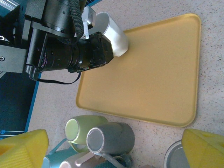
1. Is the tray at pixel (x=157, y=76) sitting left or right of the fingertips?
Right.
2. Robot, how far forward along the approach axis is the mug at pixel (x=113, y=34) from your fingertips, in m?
Around 0.297 m.
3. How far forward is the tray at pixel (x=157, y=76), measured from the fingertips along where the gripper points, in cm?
Around 24.9 cm.
